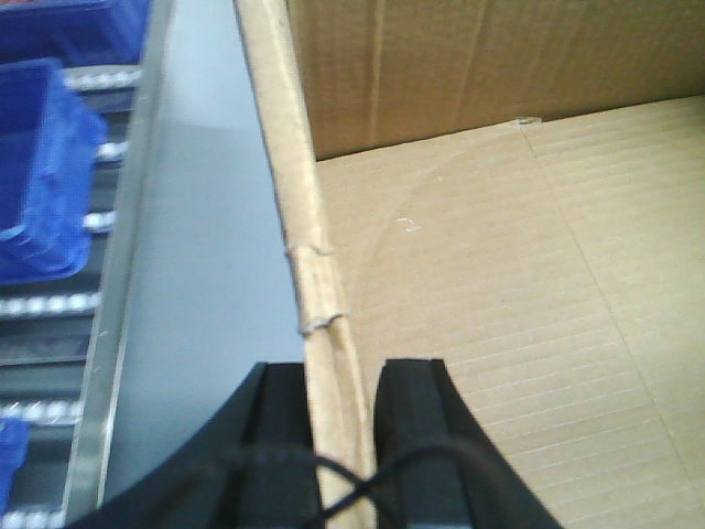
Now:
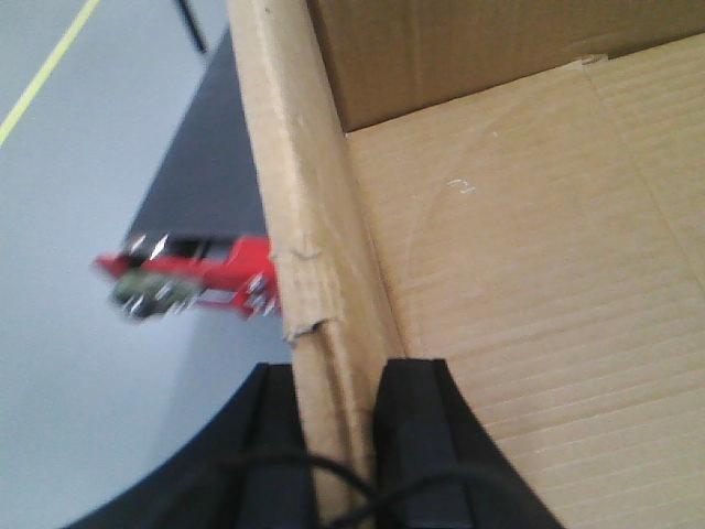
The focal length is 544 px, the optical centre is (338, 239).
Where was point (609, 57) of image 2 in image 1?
[543, 120]
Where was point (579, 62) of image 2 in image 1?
[517, 121]
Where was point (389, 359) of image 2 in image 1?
on the gripper
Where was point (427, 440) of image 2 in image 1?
on the gripper
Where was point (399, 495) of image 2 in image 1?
on the gripper
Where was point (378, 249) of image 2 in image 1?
hidden
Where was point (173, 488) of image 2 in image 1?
on the gripper
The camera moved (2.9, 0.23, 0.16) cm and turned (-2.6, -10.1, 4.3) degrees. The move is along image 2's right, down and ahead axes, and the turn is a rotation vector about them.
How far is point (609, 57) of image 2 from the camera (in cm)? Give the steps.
Match in image 1: (543, 120)
Lens distortion: small
With the camera's turn undone = (543, 120) rotated by (2.6, 10.1, -4.3) degrees = (653, 62)
Disparity in x = 653 - 609 = 44 px
Pixels from centre = 653 - 338 = 315 px
Depth = (focal length · move right - pixels from centre · move ahead) / disparity = (544 · 2.9 - 315 · 0.16) / 44 = (1577.6 - 50.4) / 44 = 1527.2 / 44 = 34.7 cm
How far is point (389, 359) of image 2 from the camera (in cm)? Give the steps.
Match in image 1: it moves with the camera, so can't triangulate
Depth ≈ 11.2 cm
